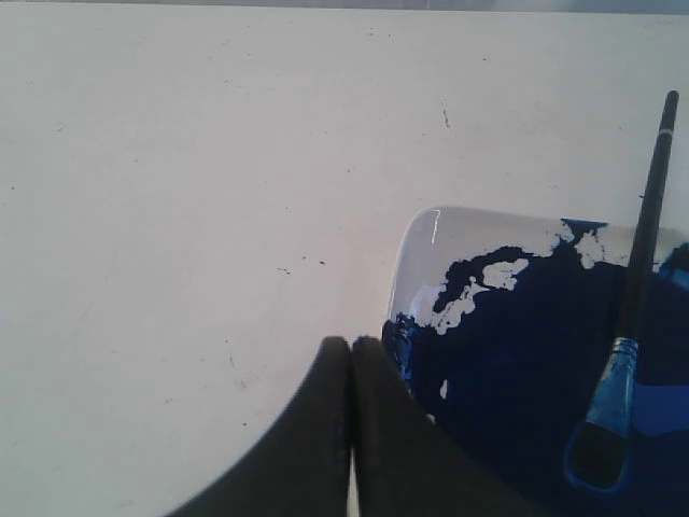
In this image, the depth of the spot at pixel <341, 389> is roughly 91 millimeters.
The distance between the lens and the spot at pixel <378, 465> is 70 millimeters.
The distance from the camera to the spot at pixel <440, 483> is 65 millimeters.
The camera sees the spot at pixel <370, 376> at a depth of 96 millimeters.
The z-distance from the camera to the spot at pixel <613, 190> is 389 millimeters.
Relative to the camera, the spot at pixel <52, 219> sits at a depth of 355 millimeters.
The z-distance from the camera to the spot at pixel <213, 355> is 277 millimeters.
